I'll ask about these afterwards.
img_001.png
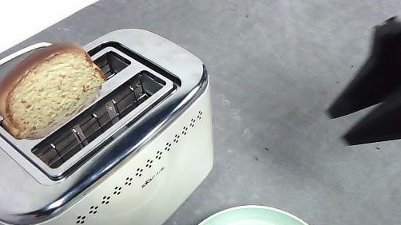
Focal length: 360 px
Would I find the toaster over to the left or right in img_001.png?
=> left
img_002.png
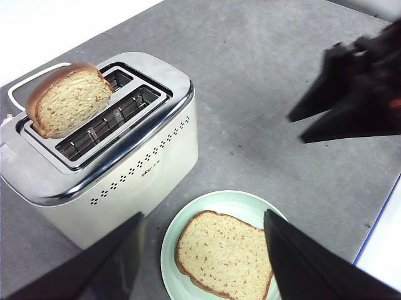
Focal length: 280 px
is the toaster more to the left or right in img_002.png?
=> left
